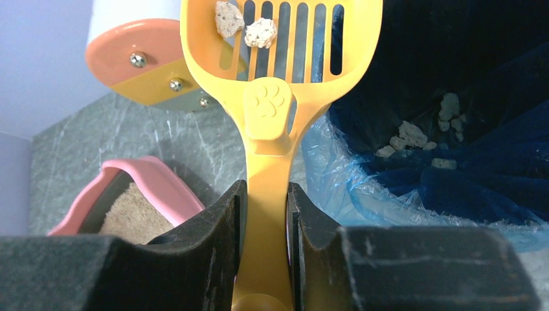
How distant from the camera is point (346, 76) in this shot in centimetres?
13.5

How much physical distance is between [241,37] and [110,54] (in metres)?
0.310

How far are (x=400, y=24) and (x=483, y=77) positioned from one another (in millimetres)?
128

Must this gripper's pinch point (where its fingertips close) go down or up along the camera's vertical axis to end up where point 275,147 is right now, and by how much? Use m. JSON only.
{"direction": "up", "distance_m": 0.022}

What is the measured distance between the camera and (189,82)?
0.463 metres

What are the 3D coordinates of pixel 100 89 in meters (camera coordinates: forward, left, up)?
(0.719, 0.462, 0.166)

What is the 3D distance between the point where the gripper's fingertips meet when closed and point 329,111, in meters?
0.091

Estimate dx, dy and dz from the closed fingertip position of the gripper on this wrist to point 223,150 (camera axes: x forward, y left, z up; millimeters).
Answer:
(408, 106, 26)

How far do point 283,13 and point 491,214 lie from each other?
17.6 cm

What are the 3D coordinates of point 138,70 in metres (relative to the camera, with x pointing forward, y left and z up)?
(0.421, 0.212, 0.126)

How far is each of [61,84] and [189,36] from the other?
723 millimetres

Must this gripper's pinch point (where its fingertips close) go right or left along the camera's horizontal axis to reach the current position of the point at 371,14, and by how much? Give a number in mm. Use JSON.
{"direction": "right", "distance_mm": 53}

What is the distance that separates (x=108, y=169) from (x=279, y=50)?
1.574 feet

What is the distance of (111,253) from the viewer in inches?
1.35

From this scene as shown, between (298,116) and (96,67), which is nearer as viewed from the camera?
(298,116)

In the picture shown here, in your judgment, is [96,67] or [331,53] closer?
[331,53]

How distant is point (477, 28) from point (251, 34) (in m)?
0.233

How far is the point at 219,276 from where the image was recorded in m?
0.078

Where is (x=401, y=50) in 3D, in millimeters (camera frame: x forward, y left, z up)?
(293, -128, 109)

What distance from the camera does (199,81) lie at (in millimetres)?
138

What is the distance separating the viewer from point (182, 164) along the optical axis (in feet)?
1.930

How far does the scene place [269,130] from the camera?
112mm

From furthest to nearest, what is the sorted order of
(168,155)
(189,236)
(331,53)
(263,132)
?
(168,155)
(331,53)
(263,132)
(189,236)

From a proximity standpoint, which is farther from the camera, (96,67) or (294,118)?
(96,67)

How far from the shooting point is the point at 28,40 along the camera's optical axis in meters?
0.547

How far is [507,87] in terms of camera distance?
0.284 m

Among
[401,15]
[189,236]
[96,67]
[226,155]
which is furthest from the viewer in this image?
[226,155]
